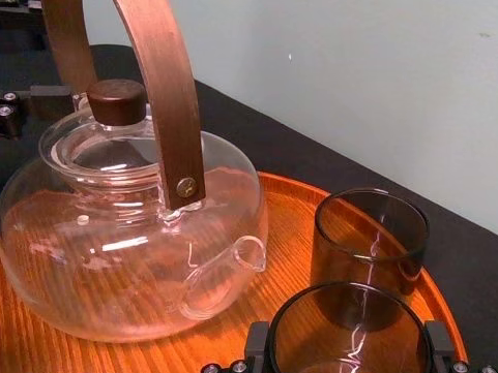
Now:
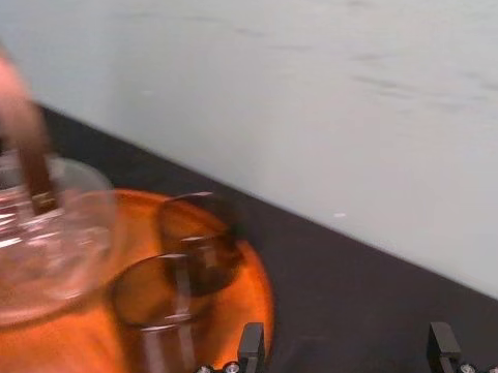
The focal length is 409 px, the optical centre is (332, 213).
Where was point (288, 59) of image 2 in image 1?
[493, 8]
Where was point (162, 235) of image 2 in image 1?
[321, 242]
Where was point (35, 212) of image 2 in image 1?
[172, 202]
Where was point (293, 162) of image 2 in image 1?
[473, 152]
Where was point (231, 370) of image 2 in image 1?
on the gripper
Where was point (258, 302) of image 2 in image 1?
hidden
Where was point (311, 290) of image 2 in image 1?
out of view
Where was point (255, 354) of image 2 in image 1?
on the gripper
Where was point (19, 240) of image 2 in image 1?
[150, 237]
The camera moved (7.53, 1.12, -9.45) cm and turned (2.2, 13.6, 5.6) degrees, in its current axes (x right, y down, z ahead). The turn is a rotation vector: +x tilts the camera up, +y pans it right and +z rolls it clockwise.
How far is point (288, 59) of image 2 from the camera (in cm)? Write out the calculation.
Match in image 1: (493, 8)
Lens distortion: small
Without the rotation = (493, 8) rotated by (-2.2, -13.6, -5.6) degrees = (369, 29)
Parallax in x = 369 - 288 = 81 px
Pixels from centre = 369 - 332 = 37 px
Depth = (focal length · move right - pixels from centre · move ahead) / parallax = (409 · 7.53 - 37 · (-9.45)) / 81 = (3079.77 - (-349.65)) / 81 = 3429.42 / 81 = 42.3 cm
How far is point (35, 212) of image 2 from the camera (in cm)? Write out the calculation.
Match in image 1: (172, 202)
Lens distortion: small
Without the rotation = (172, 202) rotated by (-2.2, -13.6, -5.6) degrees = (46, 240)
Parallax in y = 240 - 212 = 28 px
Pixels from centre = 240 - 213 = 27 px
Depth = (focal length · move down - pixels from centre · move ahead) / parallax = (409 · 1.12 - 27 · (-9.45)) / 28 = (458.08 - (-255.15)) / 28 = 713.23 / 28 = 25.5 cm
